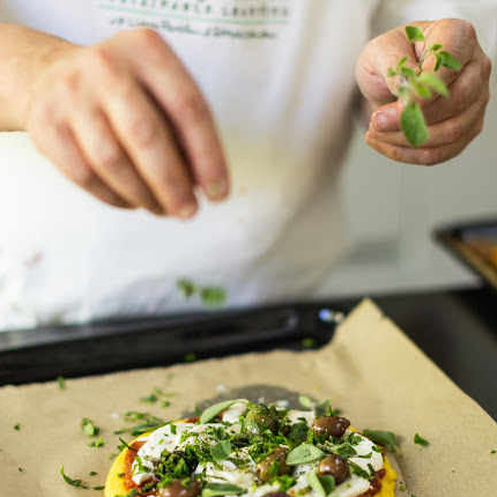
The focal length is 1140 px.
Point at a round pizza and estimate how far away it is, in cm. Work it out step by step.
Pixel: (251, 486)
Opposite edges: (105, 488), (394, 481)
Size in pixels = √((394 − 105)² + (488 − 481)²) = 289 px
Physical size ≈ 17.3 cm
Distance = focal length × physical size ÷ size in pixels = 1140 × 17.3 ÷ 289 = 68.2 cm
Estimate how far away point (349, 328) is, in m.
0.904
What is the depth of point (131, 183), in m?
0.591
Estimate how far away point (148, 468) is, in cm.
70.9
